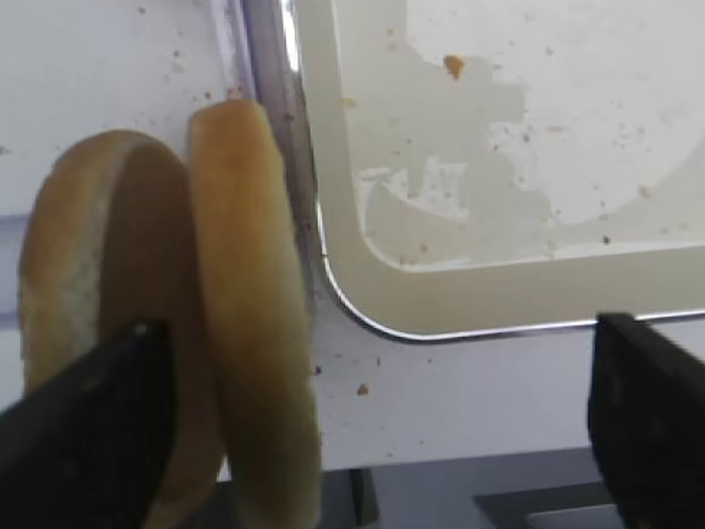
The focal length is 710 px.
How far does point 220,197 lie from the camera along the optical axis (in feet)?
0.395

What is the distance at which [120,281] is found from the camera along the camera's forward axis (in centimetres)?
14.0

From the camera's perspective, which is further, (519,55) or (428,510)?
(428,510)

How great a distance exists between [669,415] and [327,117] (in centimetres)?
12.8

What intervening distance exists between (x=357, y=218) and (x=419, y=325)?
3.6cm

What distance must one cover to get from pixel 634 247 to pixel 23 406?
17.5 cm

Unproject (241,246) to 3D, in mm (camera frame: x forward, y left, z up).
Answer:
(116, 18, 3)

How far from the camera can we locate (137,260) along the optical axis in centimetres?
14.6

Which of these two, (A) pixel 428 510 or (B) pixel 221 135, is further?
(A) pixel 428 510

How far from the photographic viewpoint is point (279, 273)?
0.385 ft

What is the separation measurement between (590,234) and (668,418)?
0.398 feet

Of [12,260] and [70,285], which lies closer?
[70,285]

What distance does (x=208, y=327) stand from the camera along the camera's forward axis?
0.118 metres

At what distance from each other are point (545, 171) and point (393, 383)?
84 millimetres

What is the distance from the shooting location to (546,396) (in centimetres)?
23.4

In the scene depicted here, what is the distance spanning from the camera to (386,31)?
188 millimetres

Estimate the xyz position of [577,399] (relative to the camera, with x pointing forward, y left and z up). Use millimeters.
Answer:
(234, -74, -44)

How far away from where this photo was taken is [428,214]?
0.682 feet

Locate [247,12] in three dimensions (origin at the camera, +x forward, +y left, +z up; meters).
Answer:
(0.188, 0.028, 0.068)

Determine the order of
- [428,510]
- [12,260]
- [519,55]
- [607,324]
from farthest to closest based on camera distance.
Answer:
[428,510] → [12,260] → [519,55] → [607,324]

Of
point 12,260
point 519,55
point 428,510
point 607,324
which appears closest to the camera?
point 607,324

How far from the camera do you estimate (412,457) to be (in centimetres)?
24.4

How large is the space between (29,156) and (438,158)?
4.58 inches
